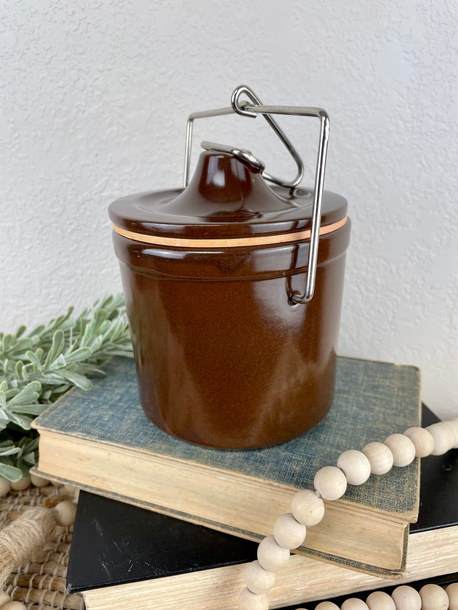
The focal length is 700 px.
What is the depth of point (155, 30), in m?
0.447
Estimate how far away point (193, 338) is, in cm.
32.0
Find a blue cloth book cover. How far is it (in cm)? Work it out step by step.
Location: (254, 476)
Endpoints: (40, 442), (416, 482)
Span in pixels = √((416 − 40)² + (482 − 442)²) = 378 px
True span ≈ 18.7 cm
Depth = focal length × true span / span in pixels = 700 × 18.7 / 378 = 34.6 cm
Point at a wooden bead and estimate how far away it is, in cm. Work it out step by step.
Location: (289, 531)
Endpoints: (281, 515), (296, 548)
Span in pixels = √((296 − 281)² + (548 − 515)²) = 36 px
True span ≈ 1.5 cm
Depth = focal length × true span / span in pixels = 700 × 1.5 / 36 = 29.2 cm
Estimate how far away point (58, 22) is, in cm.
44.5
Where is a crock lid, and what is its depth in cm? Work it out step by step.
Location: (224, 204)
Endpoints: (108, 209), (345, 200)
Span in pixels = √((345 − 108)² + (209 − 200)²) = 237 px
True span ≈ 11.2 cm
Depth = focal length × true span / span in pixels = 700 × 11.2 / 237 = 33.1 cm
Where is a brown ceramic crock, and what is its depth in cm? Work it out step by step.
Location: (231, 303)
Endpoints: (212, 152), (248, 447)
Span in pixels = √((248 − 212)² + (447 − 152)²) = 297 px
True span ≈ 13.9 cm
Depth = focal length × true span / span in pixels = 700 × 13.9 / 297 = 32.8 cm
